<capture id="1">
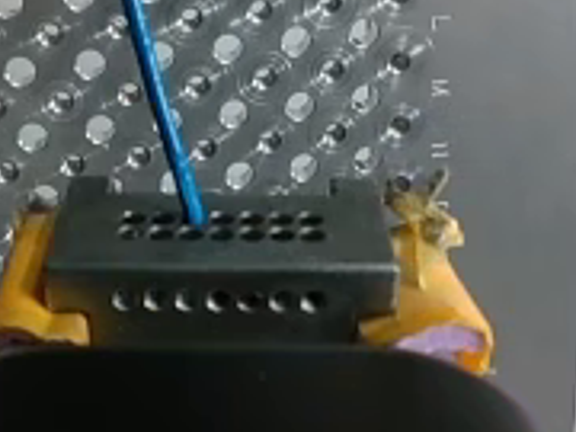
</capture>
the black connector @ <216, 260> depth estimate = 12.2 centimeters
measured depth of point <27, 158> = 31.1 centimeters
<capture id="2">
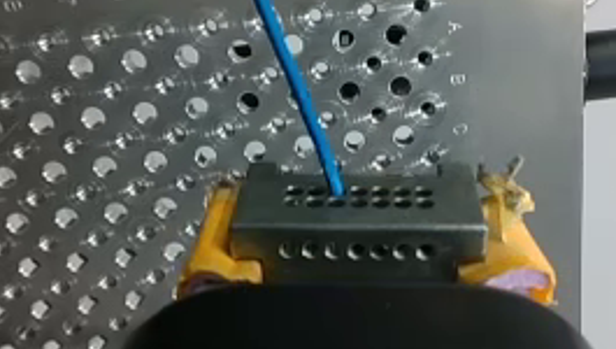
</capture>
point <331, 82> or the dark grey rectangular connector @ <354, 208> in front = the dark grey rectangular connector @ <354, 208>
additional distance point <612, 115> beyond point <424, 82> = 5.8 centimeters
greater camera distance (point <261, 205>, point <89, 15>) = point <89, 15>
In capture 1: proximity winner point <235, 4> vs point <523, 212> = point <235, 4>
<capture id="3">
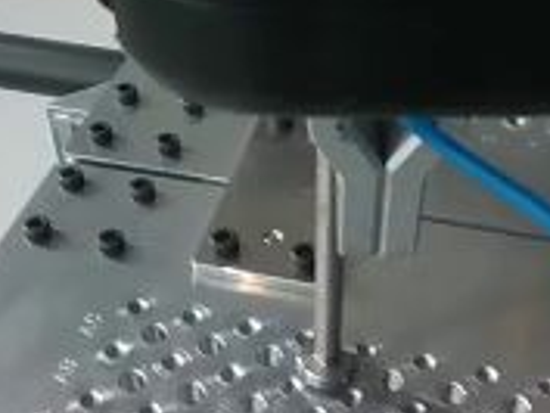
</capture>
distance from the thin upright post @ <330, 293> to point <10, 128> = 134.5 centimeters
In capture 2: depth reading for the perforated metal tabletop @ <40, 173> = 31.0 centimeters
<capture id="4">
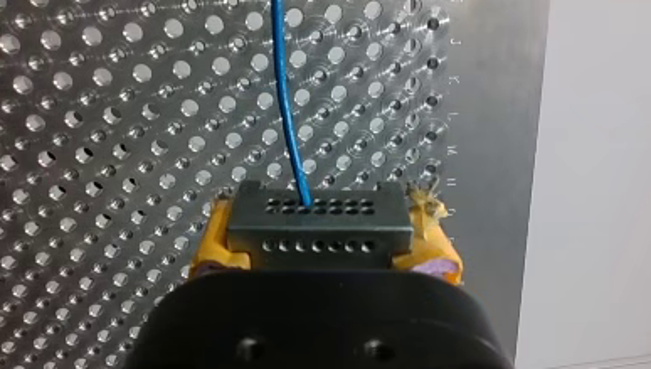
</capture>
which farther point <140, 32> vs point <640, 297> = point <640, 297>
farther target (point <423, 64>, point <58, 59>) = point <423, 64>
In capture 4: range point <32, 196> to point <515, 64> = 28.7 centimeters
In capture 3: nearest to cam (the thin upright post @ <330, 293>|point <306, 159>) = the thin upright post @ <330, 293>
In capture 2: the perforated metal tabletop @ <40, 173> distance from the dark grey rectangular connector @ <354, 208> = 22.4 centimeters
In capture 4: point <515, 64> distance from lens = 30.3 centimeters
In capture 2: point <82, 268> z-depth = 32.5 centimeters
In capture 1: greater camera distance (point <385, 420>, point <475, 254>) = point <475, 254>
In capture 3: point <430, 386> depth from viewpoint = 30.3 centimeters
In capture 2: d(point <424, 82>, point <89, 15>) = 13.7 centimeters
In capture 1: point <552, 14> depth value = 31.7 centimeters
